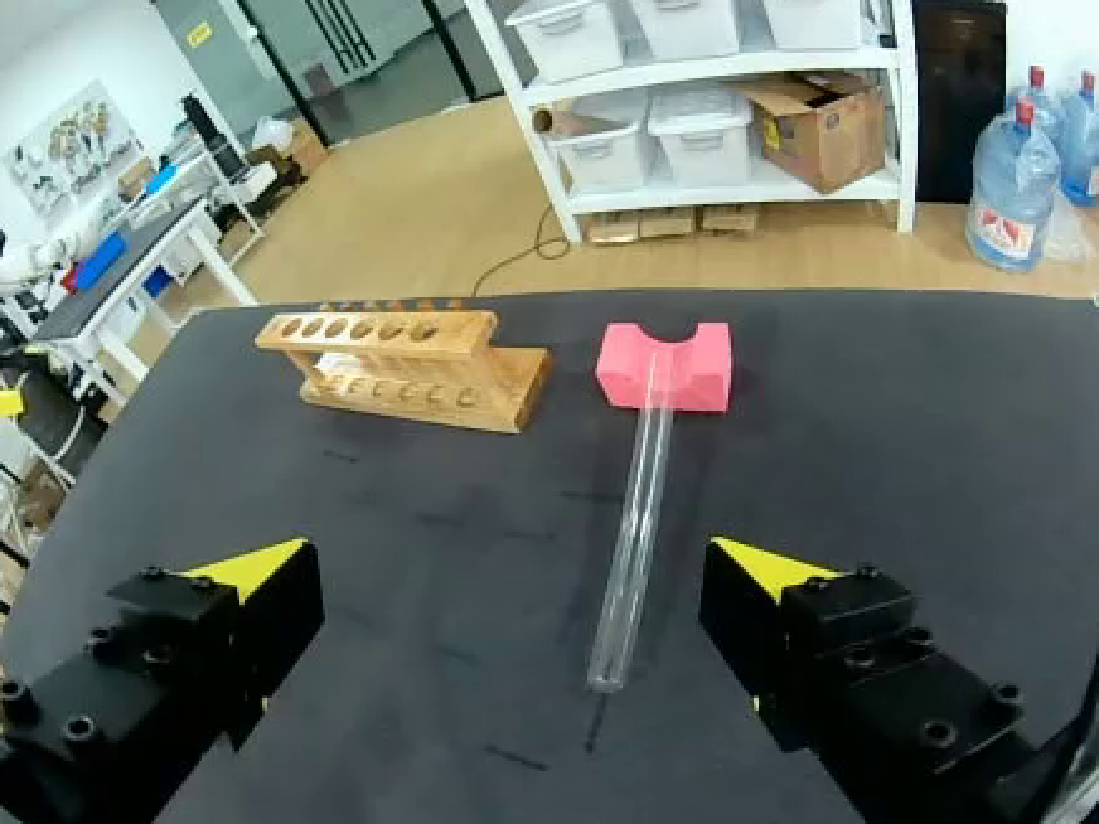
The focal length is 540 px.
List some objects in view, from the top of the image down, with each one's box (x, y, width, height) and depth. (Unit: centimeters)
- white metal shelf: [522, 13, 378, 95], 110.7 cm
- cardboard box: [736, 73, 149, 121], 115.3 cm
- white plastic storage bin: [648, 86, 106, 100], 134.6 cm
- white plastic storage bin: [552, 91, 103, 101], 153.2 cm
- white metal shelf: [567, 154, 335, 60], 140.7 cm
- wooden test tube rack: [255, 310, 295, 123], 40.9 cm
- pink block: [595, 323, 136, 90], 30.4 cm

